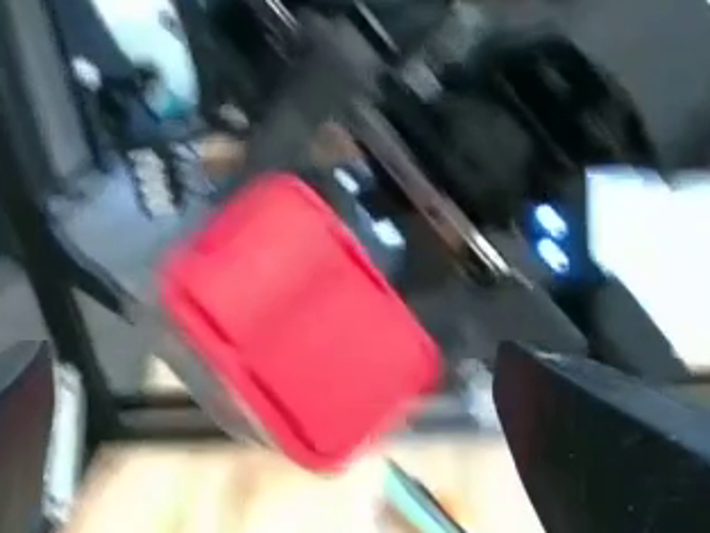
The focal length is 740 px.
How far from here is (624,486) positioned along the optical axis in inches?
3.67

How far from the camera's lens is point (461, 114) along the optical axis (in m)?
0.218

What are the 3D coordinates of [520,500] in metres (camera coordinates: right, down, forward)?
(0.134, 0.195, 0.654)

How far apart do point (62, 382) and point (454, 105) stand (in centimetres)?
63.6

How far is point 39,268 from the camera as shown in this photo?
67.8 centimetres

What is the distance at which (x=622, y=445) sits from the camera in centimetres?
9.3

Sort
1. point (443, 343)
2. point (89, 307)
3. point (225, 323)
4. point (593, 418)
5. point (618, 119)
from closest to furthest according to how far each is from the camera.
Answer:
1. point (593, 418)
2. point (225, 323)
3. point (618, 119)
4. point (443, 343)
5. point (89, 307)

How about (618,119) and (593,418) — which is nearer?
(593,418)

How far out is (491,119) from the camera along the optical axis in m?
0.217

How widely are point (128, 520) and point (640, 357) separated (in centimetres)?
58.1

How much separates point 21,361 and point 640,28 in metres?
0.163

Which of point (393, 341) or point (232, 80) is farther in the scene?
point (232, 80)

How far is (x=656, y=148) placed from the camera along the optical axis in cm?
19.5

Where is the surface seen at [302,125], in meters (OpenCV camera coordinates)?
(-0.015, -0.038, 0.198)

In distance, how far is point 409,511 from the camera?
0.635 meters

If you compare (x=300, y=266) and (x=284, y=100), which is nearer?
(x=300, y=266)

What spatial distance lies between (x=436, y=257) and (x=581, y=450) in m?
0.143

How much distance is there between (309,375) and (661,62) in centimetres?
11.2

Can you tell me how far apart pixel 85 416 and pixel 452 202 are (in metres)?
0.633

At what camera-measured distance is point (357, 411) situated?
0.178 meters

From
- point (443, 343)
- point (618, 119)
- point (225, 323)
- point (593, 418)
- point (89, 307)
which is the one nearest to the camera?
point (593, 418)

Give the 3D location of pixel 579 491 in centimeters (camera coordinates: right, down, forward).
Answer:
(2.8, 2.9, 10.1)

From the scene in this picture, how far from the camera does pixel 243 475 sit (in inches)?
28.40
